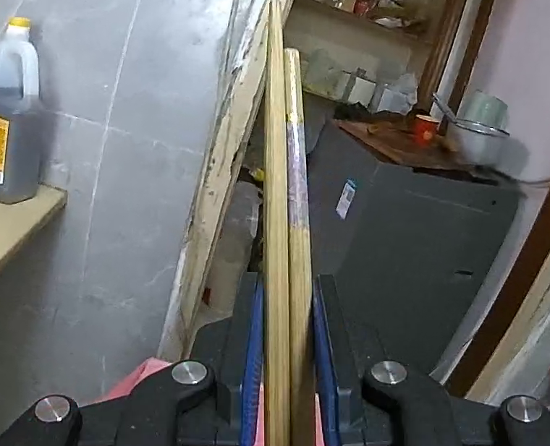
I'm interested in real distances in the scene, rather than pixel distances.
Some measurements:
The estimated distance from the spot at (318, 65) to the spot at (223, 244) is 87 cm.
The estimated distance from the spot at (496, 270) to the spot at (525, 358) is 41 cm.
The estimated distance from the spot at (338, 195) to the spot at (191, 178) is 64 cm.
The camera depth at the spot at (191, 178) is 65 cm.
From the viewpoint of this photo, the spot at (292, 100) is 13 cm away.
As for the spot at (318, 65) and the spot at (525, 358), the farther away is the spot at (318, 65).
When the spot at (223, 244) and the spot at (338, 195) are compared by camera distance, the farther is the spot at (223, 244).
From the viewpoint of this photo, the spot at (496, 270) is 122 cm away.
